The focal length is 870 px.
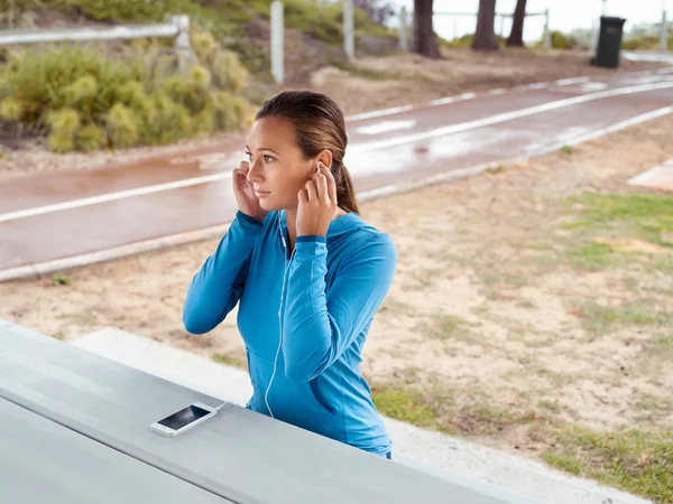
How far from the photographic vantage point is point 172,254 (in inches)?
251

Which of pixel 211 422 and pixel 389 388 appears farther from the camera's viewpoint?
pixel 389 388

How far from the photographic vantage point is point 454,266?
628 centimetres

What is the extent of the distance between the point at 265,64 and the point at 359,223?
47.2ft

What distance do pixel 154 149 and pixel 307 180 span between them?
26.6ft

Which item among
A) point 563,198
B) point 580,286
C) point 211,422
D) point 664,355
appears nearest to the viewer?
point 211,422

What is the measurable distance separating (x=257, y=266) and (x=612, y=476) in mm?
1953

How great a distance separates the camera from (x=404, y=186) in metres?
8.40

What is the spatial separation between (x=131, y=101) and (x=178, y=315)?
546 centimetres

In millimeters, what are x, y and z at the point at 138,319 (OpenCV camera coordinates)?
(-1184, 406, 5203)

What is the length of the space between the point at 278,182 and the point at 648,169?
26.6 feet

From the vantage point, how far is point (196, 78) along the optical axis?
1090 cm

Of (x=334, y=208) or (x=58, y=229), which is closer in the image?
(x=334, y=208)

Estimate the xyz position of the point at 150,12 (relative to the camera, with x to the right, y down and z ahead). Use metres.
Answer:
(-3.08, -3.98, 14.45)

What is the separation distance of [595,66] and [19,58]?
52.0 ft

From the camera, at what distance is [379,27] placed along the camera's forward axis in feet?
82.6

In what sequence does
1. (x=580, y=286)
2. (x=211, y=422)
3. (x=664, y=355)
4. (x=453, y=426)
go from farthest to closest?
(x=580, y=286) → (x=664, y=355) → (x=453, y=426) → (x=211, y=422)

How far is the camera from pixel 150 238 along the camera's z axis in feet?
22.0

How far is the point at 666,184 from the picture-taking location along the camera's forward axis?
8.68 metres

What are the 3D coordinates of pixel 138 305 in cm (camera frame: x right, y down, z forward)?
(-124, 33, 544)

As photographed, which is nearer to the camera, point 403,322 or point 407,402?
point 407,402

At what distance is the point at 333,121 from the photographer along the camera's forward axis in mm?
2307

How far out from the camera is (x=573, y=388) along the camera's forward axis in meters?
4.34
